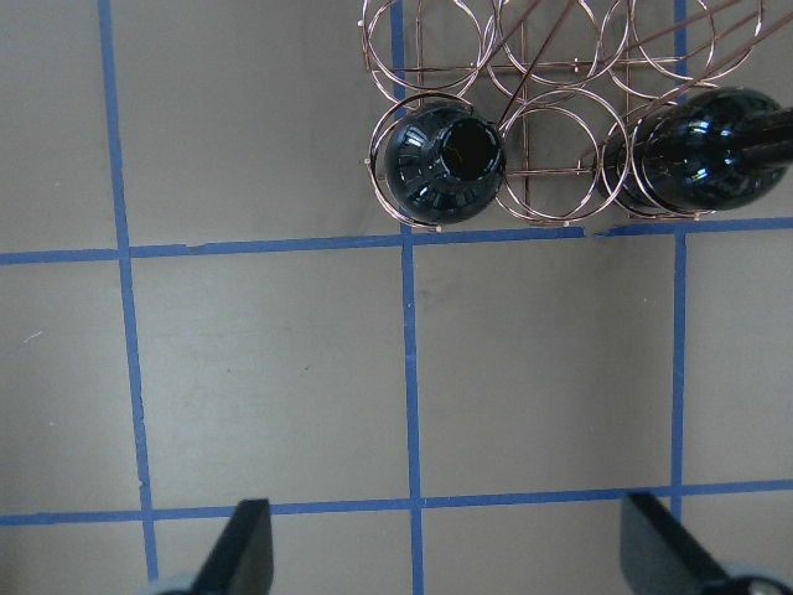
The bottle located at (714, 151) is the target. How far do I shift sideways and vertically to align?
Right: 16.2 cm, up: 12.4 cm.
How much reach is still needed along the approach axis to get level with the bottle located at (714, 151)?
16.8 cm.
